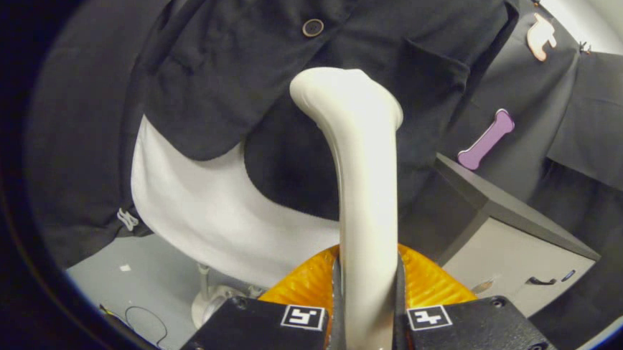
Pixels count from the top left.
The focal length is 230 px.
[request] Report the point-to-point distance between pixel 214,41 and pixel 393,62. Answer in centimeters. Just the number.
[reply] 19.0
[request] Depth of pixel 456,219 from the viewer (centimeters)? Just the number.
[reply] 17.7
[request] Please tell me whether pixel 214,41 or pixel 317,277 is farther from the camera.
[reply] pixel 214,41
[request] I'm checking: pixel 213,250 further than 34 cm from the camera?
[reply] no
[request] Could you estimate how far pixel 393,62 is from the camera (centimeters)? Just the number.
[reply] 18.5
